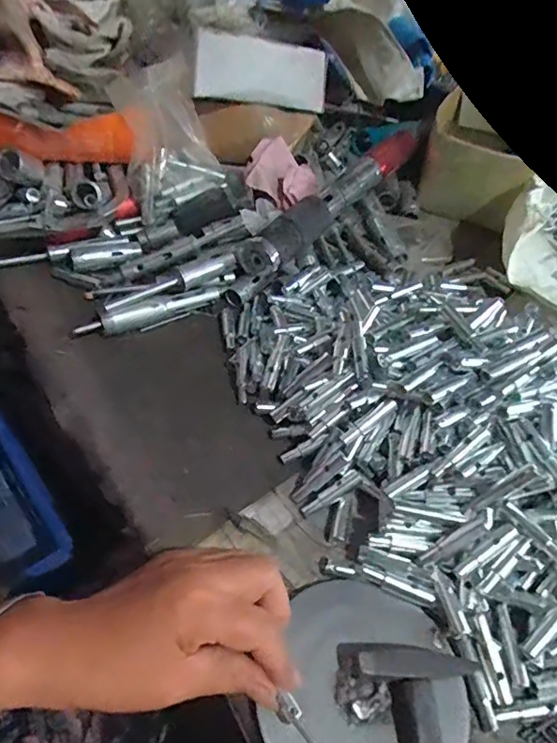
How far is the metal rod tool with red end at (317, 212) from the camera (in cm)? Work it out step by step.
Edges: (243, 272), (420, 135)
Real size ≈ 24.6 cm
Size in pixels = √((420 - 243)² + (272 - 135)²) = 224 px
Focal length ≈ 530 px
Depth = focal length × real size / size in pixels = 530 × 24.6 / 224 = 58.2 cm
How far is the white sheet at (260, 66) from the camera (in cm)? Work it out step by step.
Edges: (195, 63), (326, 80)
Real size ≈ 14.1 cm
Size in pixels = √((326 - 195)² + (80 - 63)²) = 132 px
Depth = focal length × real size / size in pixels = 530 × 14.1 / 132 = 56.6 cm
